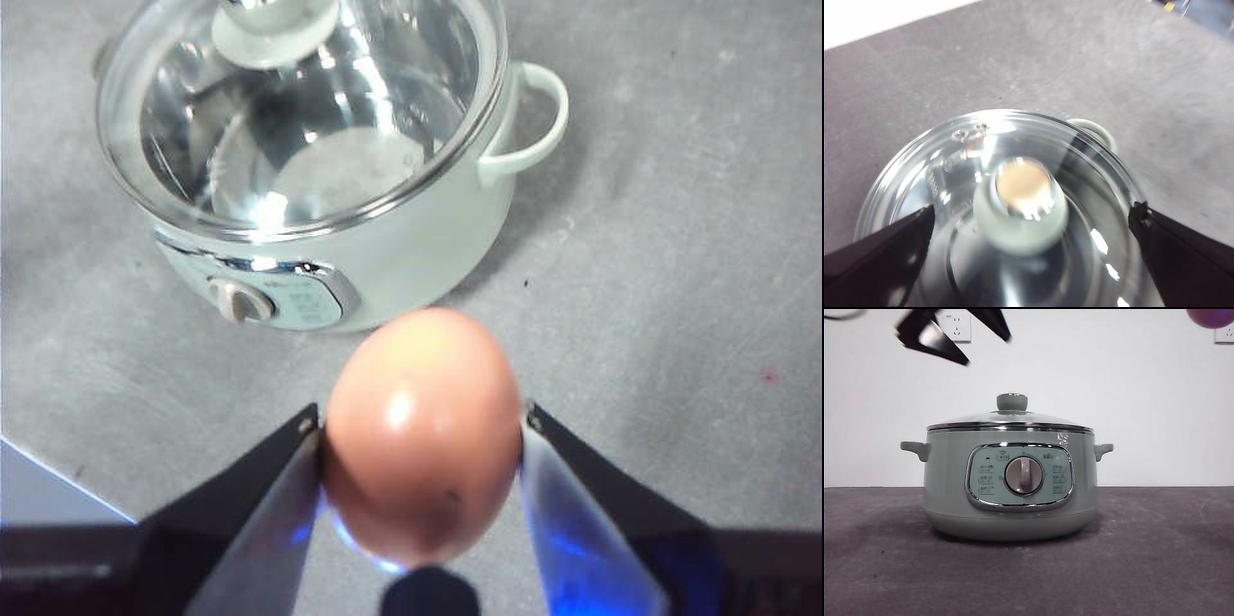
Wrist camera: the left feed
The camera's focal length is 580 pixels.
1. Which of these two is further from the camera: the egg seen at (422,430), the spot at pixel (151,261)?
spot at pixel (151,261)
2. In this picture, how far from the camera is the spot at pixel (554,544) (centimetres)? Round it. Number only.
10
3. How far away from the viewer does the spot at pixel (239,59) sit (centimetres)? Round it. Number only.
30
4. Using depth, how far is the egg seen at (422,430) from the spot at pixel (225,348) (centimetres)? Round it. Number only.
34
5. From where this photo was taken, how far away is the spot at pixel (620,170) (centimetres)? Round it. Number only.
44
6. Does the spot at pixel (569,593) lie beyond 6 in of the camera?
no
